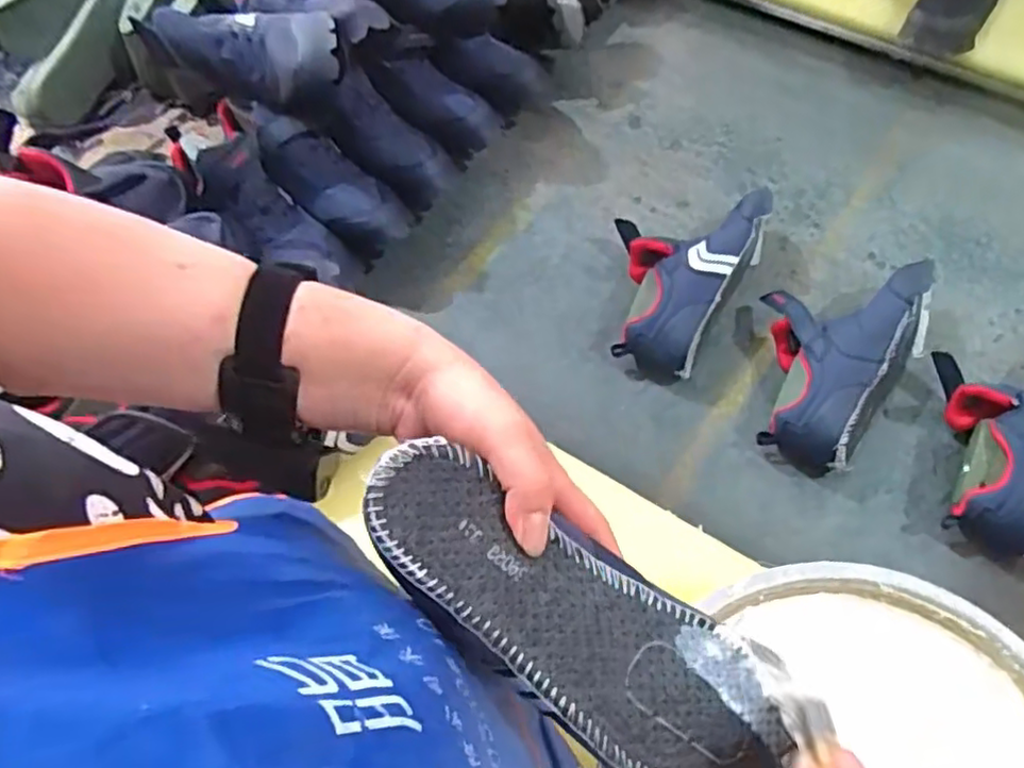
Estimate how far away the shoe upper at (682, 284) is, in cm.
76.7
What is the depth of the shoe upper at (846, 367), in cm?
72.1
